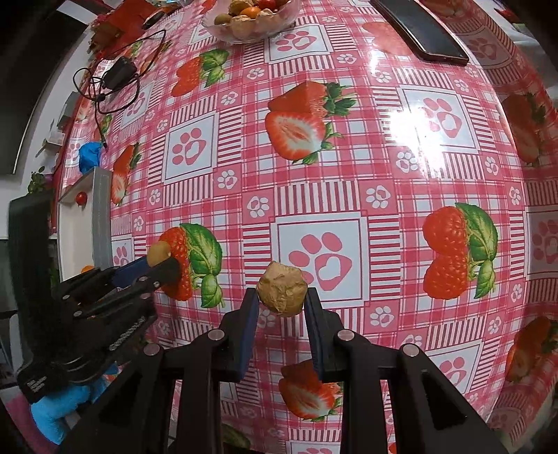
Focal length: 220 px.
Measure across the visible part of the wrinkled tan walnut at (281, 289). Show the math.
True size ~ 2.8 cm
Edges: (274, 313), (288, 266)
Size in the image = sqrt((288 - 274)**2 + (313 - 266)**2) = 49 px
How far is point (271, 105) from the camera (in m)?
0.177
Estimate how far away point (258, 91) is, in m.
0.181
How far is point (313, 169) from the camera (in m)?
0.166
